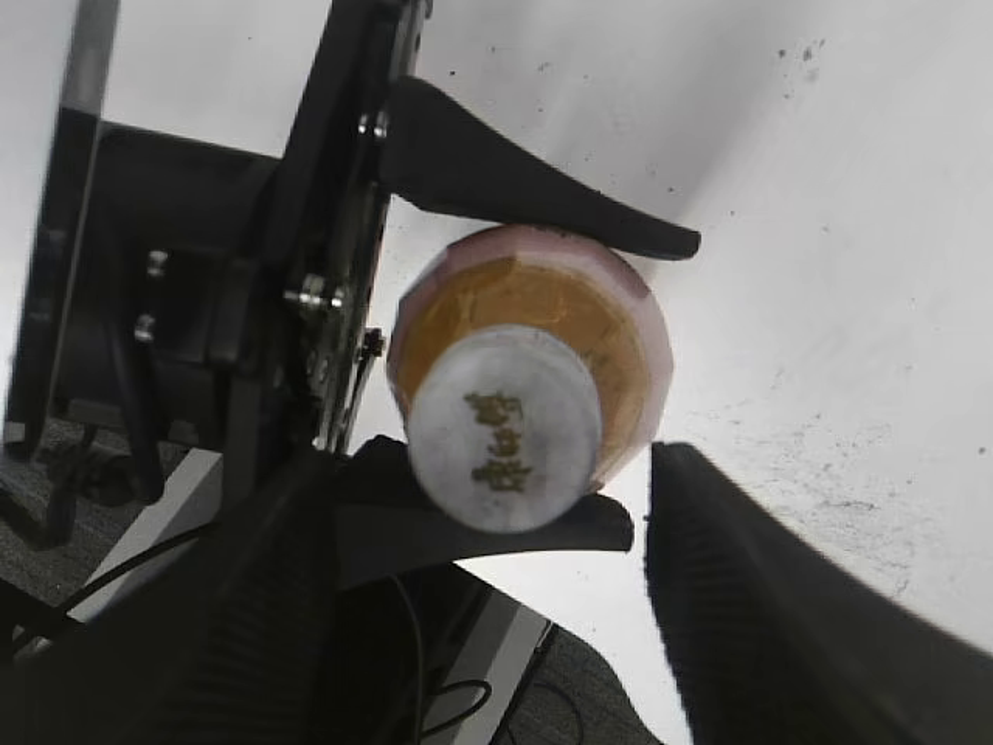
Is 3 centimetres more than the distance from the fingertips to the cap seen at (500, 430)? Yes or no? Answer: Yes.
